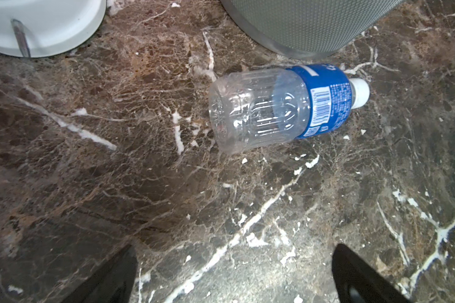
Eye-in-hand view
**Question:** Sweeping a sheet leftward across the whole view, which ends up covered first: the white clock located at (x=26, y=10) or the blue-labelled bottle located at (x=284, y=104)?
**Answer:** the blue-labelled bottle

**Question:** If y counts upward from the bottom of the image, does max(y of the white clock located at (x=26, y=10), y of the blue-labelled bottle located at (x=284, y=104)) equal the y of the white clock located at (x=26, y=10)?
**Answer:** yes

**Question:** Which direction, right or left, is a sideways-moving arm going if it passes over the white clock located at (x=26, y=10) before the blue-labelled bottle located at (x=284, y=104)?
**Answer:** right

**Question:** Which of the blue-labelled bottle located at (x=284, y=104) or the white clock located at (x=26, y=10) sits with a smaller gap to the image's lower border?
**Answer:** the blue-labelled bottle

